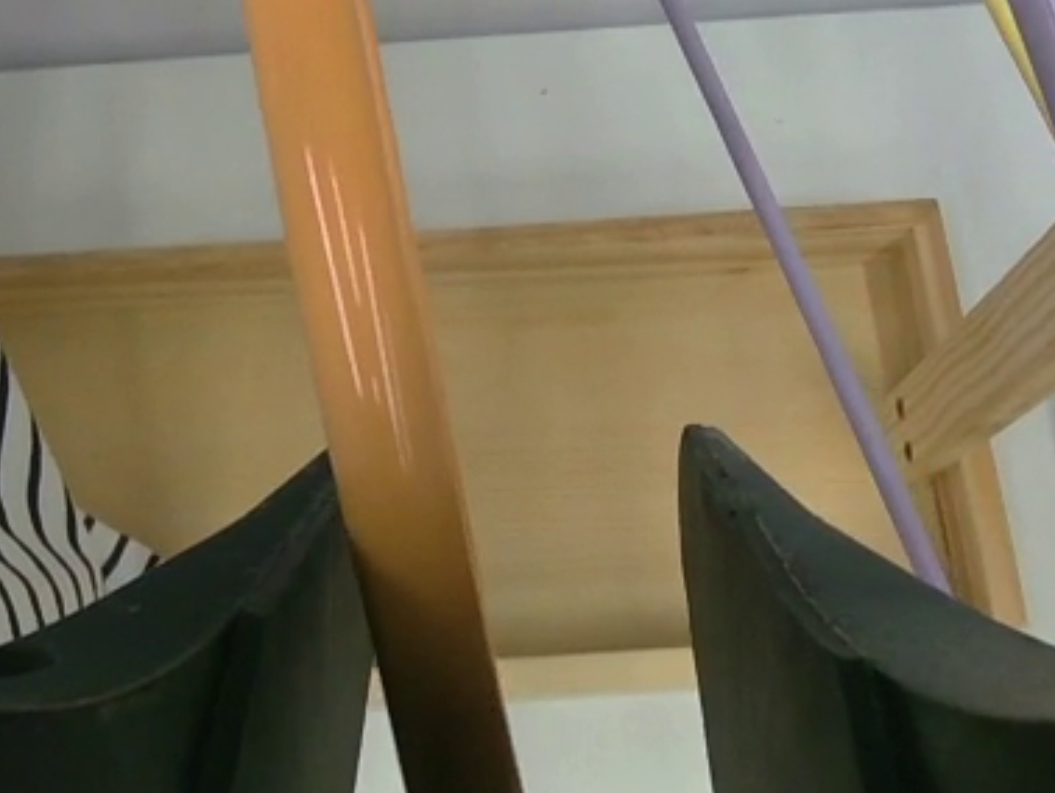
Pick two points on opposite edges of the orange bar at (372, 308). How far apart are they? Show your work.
Actual size ≈ 1.3 cm
Opposite edges: (305, 321), (426, 298)
Apparent size = √((426 − 305)² + (321 − 298)²) = 123 px
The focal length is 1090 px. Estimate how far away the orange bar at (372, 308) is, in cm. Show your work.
Distance from the camera = focal length × actual size ÷ apparent size = 1090 × 1.3 ÷ 123 = 11.5 cm
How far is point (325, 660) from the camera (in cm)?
10.5
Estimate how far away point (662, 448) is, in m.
0.58
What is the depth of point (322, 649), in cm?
10.5
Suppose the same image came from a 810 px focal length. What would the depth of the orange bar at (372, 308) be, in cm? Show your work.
Distance from the camera = focal length × actual size ÷ apparent size = 810 × 1.3 ÷ 123 = 8.6 cm
